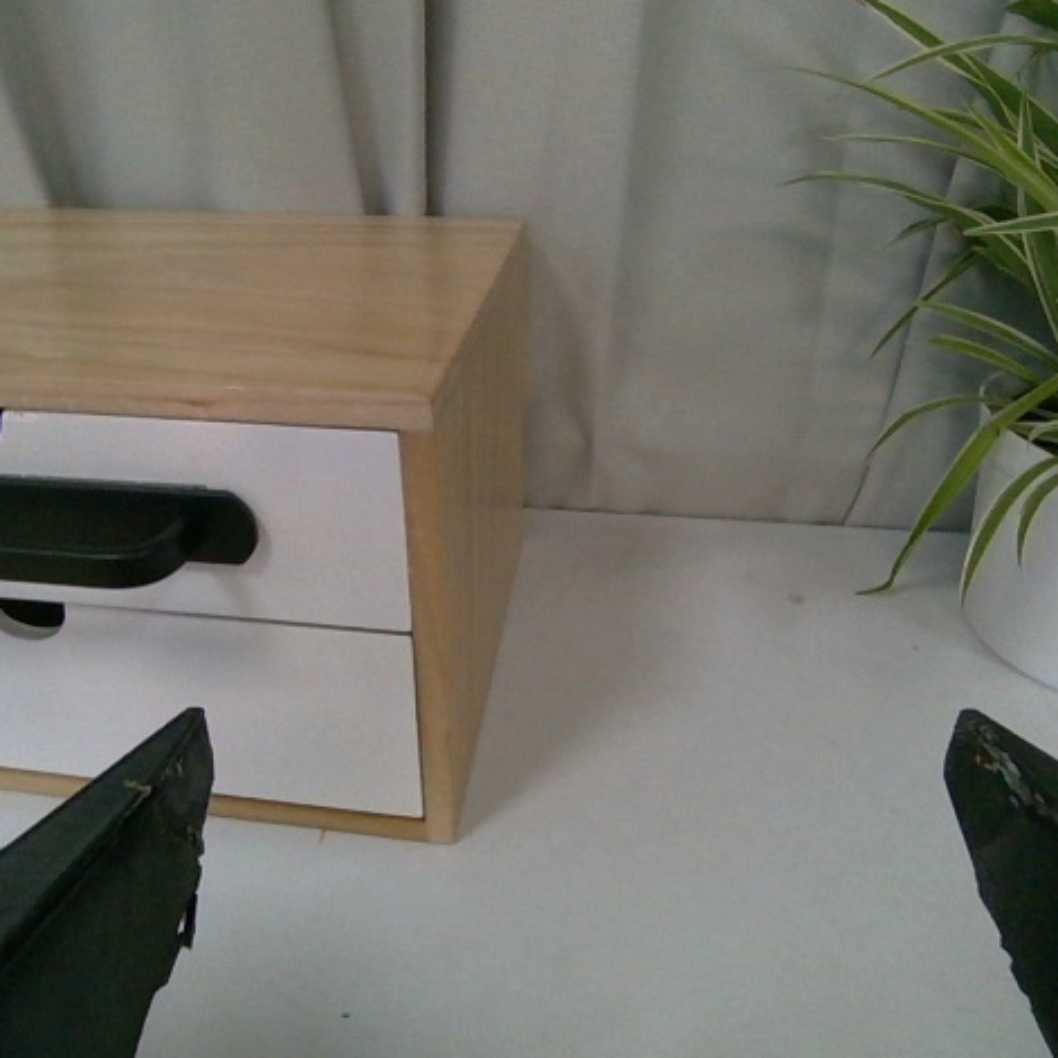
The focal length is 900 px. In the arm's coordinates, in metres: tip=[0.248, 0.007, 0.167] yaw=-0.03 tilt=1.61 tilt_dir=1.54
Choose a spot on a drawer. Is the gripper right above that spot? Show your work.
Drawer: pixel (320, 506)
Going straight down, the gripper lands: below the picture
Offset right in the picture ≈ -0.066 m
Offset up in the picture ≈ 0.194 m
Picture right, in the arm's axes = (cos(yaw), sin(yaw)) = (cos(-0.03), sin(-0.03)) = (1.000, -0.030)
Picture up, in the arm's axes = (-sin(yaw), cos(yaw)) = (0.030, 1.000)
Move = offset right × picture right + offset up × picture up = -0.066 × (1.000, -0.030) + 0.194 × (0.030, 1.000) = (-0.060, 0.196) m
Target = tip + move = (0.248, 0.007) + (-0.060, 0.196) = (0.188, 0.203) m
Distance to move = √((-0.060)² + 0.196²) = 0.205 m
Lined up (within 0.02 m)? 0.205 ≥ 0.02, so no
